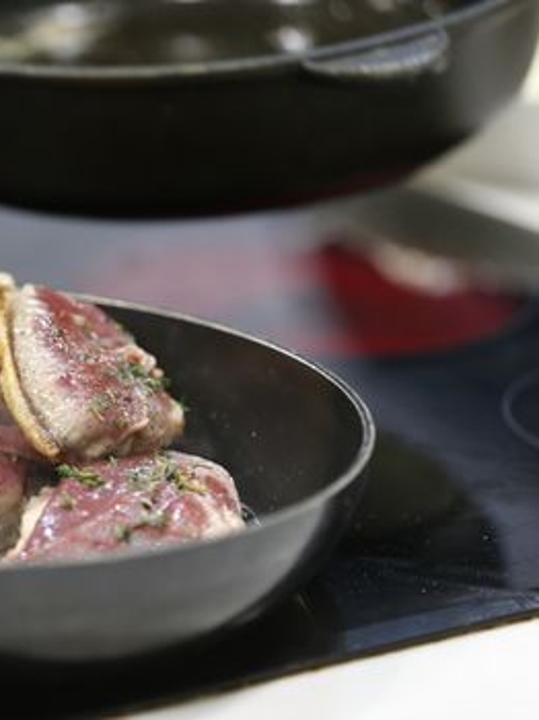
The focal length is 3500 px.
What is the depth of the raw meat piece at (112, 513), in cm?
111.0
